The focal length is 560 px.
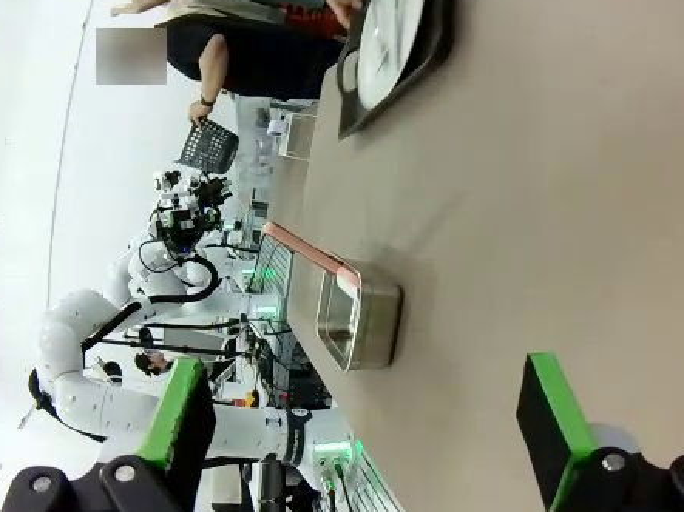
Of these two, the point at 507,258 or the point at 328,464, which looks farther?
the point at 328,464

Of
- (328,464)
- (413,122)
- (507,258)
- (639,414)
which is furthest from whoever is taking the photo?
(328,464)

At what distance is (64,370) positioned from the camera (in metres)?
1.034

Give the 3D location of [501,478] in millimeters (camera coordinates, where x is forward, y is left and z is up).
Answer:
(422, -127, -184)

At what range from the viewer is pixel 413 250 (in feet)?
2.121

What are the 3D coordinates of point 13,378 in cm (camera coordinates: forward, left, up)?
(421.3, 284.8, -108.9)

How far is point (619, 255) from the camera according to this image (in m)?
0.329

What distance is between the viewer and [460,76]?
57.2cm

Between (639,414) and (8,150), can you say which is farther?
(8,150)

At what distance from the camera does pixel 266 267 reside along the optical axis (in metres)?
2.769

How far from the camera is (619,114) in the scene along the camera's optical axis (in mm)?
338

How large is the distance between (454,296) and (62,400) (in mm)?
847

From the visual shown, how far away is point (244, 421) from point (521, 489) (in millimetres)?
802

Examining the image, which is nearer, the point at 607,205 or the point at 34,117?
the point at 607,205

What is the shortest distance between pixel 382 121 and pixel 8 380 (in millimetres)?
4685

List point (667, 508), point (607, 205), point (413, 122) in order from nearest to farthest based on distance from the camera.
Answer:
1. point (667, 508)
2. point (607, 205)
3. point (413, 122)

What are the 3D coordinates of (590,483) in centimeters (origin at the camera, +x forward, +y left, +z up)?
(8.6, -4.3, -4.1)

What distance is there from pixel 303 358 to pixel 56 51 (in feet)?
11.171

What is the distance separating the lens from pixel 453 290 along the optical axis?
1.780ft

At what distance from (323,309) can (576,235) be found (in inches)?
19.13

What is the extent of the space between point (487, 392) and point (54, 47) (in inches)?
181.94

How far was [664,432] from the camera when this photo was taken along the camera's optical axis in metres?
0.272

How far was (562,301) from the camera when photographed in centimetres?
38.0
